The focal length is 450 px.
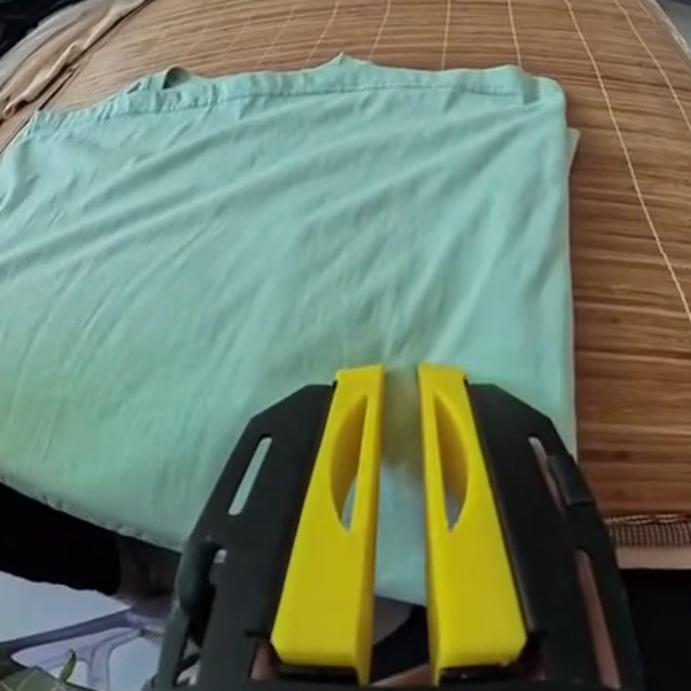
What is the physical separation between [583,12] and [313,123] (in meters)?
0.368

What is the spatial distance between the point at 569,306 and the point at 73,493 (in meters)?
0.250

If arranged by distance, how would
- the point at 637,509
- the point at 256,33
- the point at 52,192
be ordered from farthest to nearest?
1. the point at 256,33
2. the point at 52,192
3. the point at 637,509

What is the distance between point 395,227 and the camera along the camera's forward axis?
0.786ft

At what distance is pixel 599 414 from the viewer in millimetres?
168

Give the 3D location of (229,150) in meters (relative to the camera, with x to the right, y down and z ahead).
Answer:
(-0.092, -0.152, 0.334)

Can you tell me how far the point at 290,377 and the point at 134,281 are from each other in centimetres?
13.5

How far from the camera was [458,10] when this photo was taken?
1.400ft

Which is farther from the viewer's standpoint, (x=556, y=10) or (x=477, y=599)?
(x=556, y=10)

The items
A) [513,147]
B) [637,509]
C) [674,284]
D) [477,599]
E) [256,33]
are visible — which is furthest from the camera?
[256,33]

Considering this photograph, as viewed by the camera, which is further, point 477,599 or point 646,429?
point 646,429

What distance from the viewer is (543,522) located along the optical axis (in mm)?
71

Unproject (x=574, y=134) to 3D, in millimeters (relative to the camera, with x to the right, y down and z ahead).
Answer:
(154, -151, 271)

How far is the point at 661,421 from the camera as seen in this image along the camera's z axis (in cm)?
16.1

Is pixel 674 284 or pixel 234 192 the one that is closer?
pixel 674 284

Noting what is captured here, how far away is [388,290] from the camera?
208mm

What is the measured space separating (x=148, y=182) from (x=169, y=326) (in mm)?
168

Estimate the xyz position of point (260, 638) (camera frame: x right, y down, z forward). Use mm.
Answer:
(-14, 43, 58)

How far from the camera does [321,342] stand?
19.9 cm

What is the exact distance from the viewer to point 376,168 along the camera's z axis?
0.283 m

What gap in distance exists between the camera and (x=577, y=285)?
0.206 meters

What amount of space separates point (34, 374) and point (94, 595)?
63.1 cm

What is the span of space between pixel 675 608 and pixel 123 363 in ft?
0.962
